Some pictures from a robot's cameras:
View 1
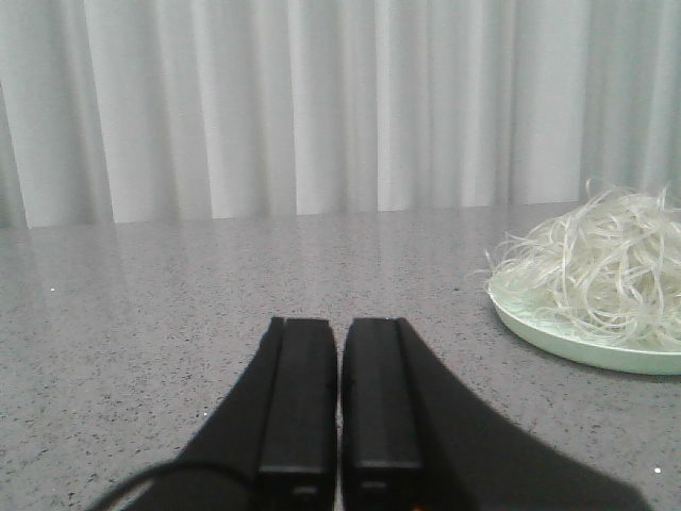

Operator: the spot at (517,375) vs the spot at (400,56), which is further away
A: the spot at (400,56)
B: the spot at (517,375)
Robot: A
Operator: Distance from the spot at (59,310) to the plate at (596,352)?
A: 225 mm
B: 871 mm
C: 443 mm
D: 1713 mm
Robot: C
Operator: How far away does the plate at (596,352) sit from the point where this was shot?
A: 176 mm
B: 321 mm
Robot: B
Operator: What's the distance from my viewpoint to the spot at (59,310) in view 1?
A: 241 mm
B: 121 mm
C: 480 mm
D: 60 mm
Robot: C
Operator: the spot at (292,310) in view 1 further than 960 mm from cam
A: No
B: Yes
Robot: A
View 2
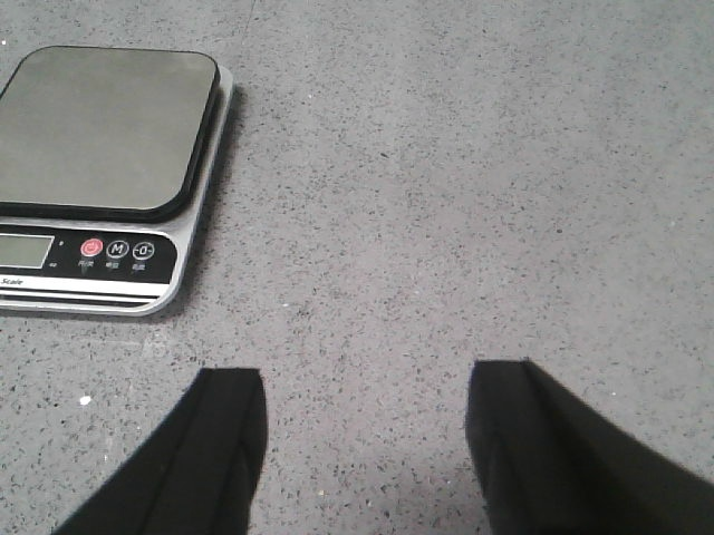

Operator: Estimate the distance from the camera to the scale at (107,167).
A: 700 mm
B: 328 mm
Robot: B
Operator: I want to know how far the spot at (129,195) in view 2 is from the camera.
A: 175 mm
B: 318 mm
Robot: B
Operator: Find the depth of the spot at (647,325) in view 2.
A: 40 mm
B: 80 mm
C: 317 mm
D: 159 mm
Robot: C
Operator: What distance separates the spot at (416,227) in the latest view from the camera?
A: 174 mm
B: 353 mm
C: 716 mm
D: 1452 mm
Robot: B
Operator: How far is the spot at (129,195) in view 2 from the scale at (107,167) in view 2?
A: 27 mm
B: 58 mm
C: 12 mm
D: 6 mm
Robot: A
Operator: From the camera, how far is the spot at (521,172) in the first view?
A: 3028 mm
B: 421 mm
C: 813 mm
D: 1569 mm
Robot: C
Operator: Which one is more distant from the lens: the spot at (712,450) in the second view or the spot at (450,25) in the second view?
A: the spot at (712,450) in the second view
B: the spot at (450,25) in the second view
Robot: B
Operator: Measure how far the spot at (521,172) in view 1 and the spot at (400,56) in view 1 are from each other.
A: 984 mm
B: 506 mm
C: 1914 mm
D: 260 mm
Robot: D
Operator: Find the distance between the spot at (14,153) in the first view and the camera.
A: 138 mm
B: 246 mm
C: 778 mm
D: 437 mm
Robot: C
